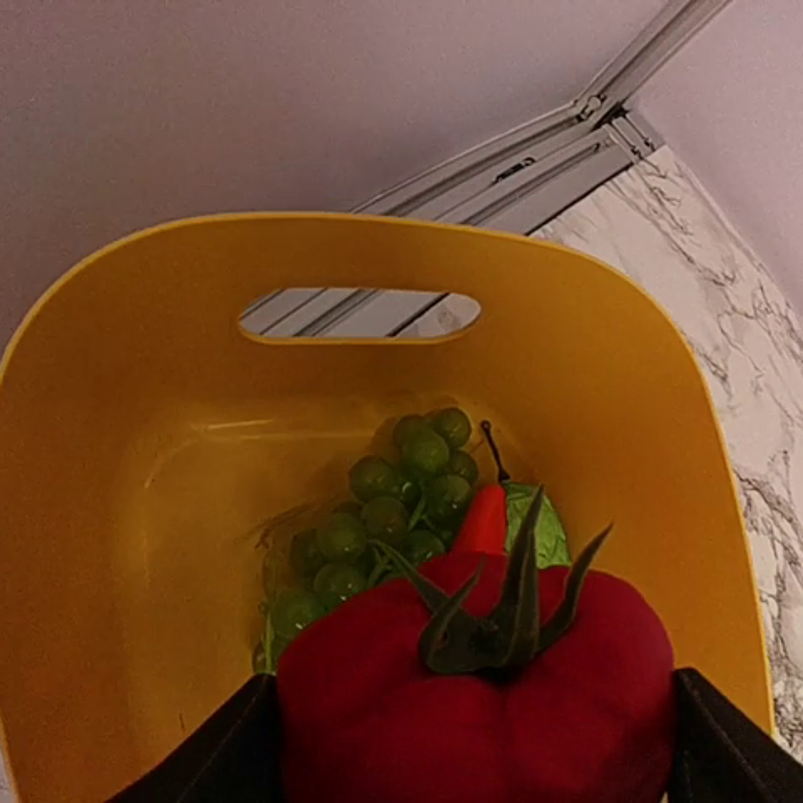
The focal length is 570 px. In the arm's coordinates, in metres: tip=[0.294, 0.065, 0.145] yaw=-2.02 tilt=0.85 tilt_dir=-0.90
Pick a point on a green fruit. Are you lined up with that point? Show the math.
Green fruit: at (342, 536)
Going straight down, the gripper lands at: (474, 706)
Offset right in the picture ≈ 0.001 m
Offset up in the picture ≈ 0.042 m
Picture right, in the arm's axes = (cos(yaw), sin(yaw)) = (cos(-2.02), sin(-2.02)) = (-0.434, -0.901)
Picture up, in the arm's axes = (-sin(yaw), cos(yaw)) = (0.901, -0.434)
Move = offset right × picture right + offset up × picture up = 0.001 × (-0.434, -0.901) + 0.042 × (0.901, -0.434) = (0.037, -0.019) m
New position = tip + move = (0.294, 0.065) + (0.037, -0.019) = (0.331, 0.046) m
Length of the move = √(0.037² + (-0.019)²) = 0.042 m
Lined up (within 0.02 m)? 0.042 ≥ 0.02, so no
